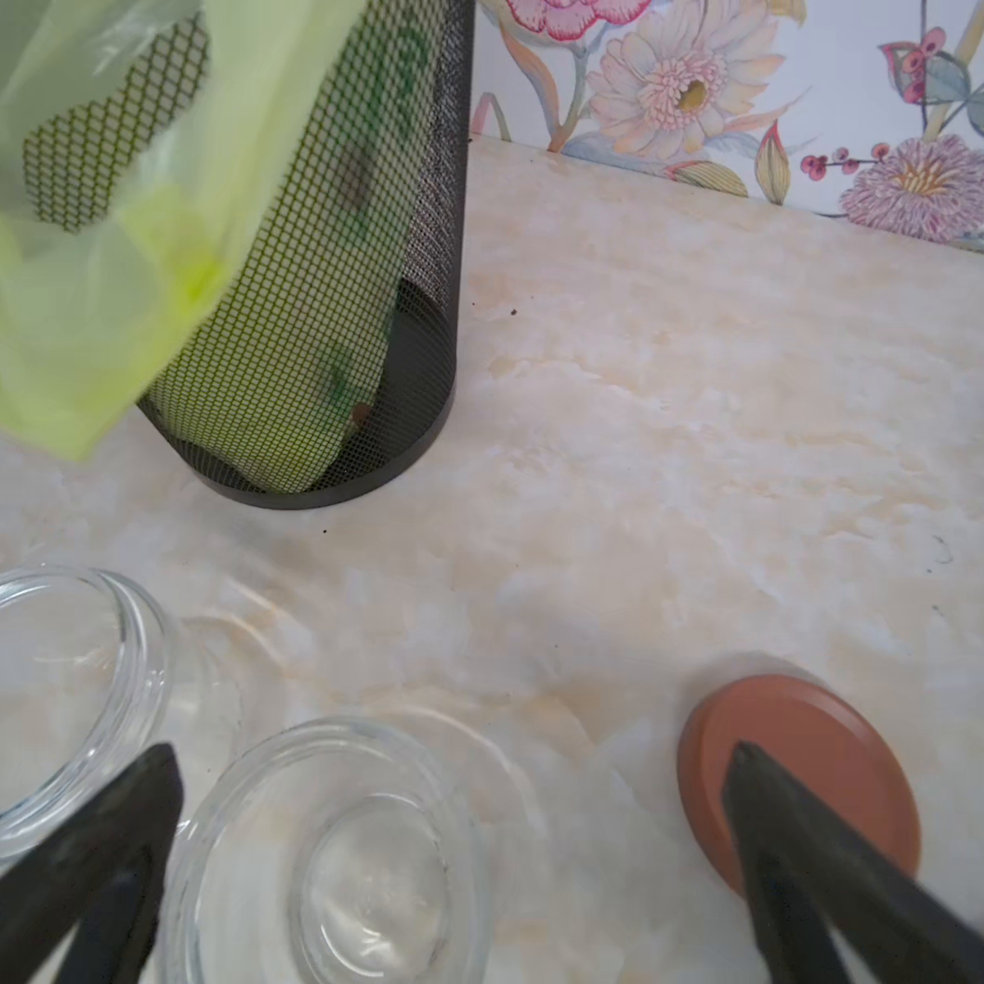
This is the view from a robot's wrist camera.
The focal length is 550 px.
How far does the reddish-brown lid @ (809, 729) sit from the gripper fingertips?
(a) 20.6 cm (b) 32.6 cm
a
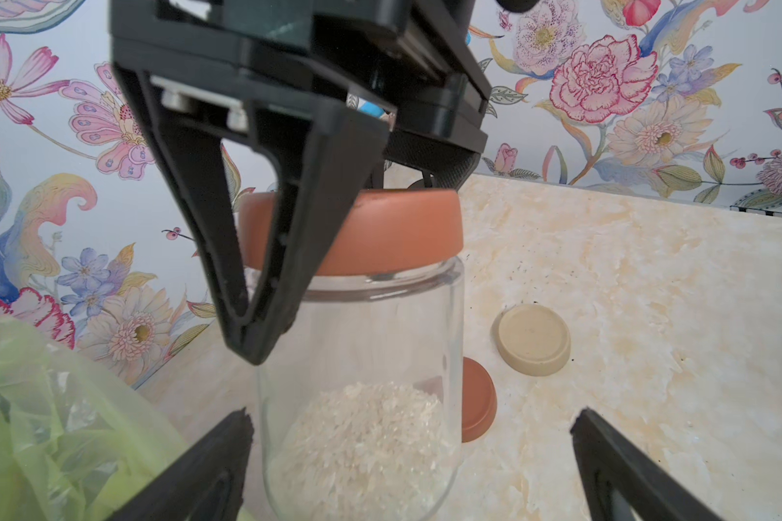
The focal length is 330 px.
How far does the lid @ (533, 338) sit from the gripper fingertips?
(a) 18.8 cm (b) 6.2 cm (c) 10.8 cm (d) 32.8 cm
d
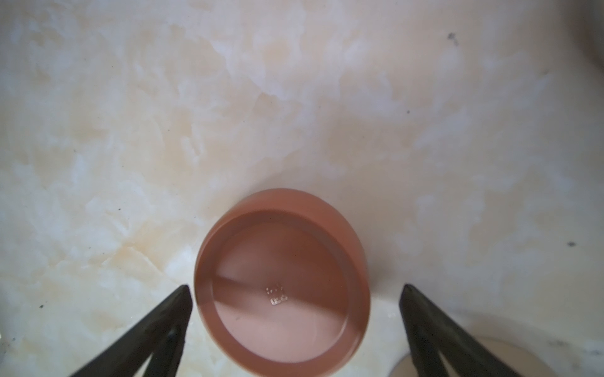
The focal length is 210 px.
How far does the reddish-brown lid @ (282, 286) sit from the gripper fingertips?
1.2 cm.
